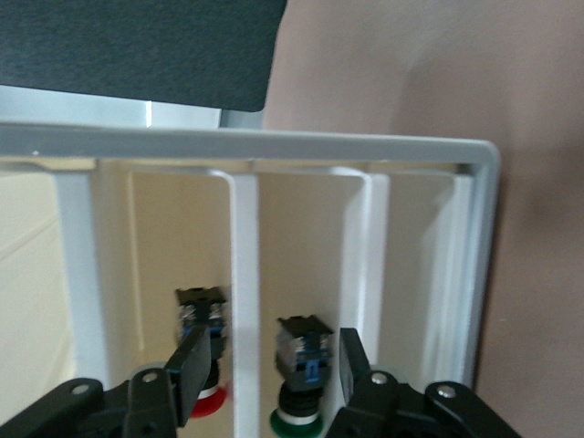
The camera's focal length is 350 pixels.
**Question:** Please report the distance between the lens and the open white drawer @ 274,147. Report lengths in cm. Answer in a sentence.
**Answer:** It's 15.2 centimeters away.

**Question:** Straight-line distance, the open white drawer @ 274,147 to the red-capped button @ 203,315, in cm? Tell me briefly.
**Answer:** Somewhere around 13.7 centimeters.

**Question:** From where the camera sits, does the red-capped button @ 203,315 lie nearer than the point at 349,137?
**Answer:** no

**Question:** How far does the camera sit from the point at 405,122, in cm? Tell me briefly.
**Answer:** Somewhere near 29.2 centimeters.

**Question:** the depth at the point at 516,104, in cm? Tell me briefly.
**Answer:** 20.5 centimeters from the camera.

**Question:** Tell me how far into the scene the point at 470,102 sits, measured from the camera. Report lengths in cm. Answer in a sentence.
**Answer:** I'd say 23.4 centimeters.

